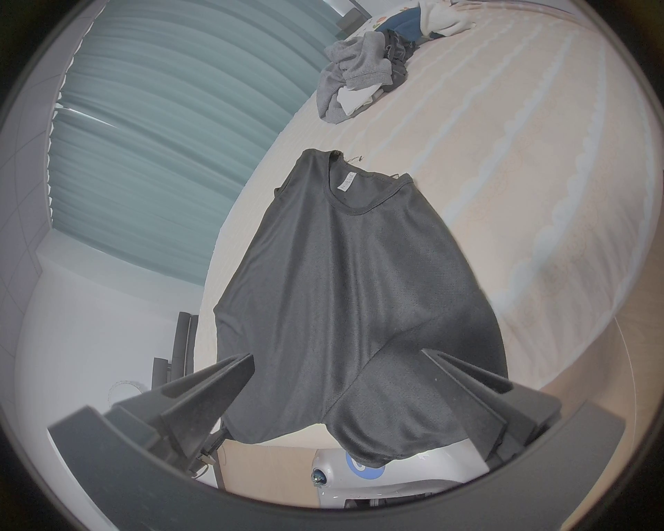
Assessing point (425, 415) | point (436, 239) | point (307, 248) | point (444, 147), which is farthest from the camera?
point (307, 248)

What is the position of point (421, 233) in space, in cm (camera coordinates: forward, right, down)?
(14.3, 7.8, -2.7)

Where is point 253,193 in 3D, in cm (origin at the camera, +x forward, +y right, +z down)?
(79.2, -37.9, -35.0)

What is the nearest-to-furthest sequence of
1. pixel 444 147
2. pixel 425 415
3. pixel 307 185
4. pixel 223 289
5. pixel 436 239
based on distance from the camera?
pixel 425 415, pixel 436 239, pixel 444 147, pixel 307 185, pixel 223 289

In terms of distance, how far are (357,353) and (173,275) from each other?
110.97 inches

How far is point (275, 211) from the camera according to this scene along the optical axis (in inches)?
15.51

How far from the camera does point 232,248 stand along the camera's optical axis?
69.5 cm

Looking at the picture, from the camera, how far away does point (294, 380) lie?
0.625 feet

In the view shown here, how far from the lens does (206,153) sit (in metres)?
1.161

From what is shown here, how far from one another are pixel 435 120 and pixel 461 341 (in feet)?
0.809

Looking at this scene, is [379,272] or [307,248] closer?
[379,272]

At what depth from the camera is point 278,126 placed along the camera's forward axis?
1.190 metres

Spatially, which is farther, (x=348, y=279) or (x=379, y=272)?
(x=348, y=279)

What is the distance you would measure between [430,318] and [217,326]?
2.026 feet

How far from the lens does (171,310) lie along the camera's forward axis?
5.804ft

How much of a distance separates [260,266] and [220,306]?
307 millimetres

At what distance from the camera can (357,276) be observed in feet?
0.597

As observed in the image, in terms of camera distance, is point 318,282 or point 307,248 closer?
point 318,282

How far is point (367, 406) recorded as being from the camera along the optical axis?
0.124 metres

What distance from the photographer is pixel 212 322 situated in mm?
611

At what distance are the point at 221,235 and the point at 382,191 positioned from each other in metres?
1.388

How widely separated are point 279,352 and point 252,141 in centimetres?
161.8

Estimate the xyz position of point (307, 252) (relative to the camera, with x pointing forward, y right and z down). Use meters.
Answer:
(0.258, -0.034, -0.018)
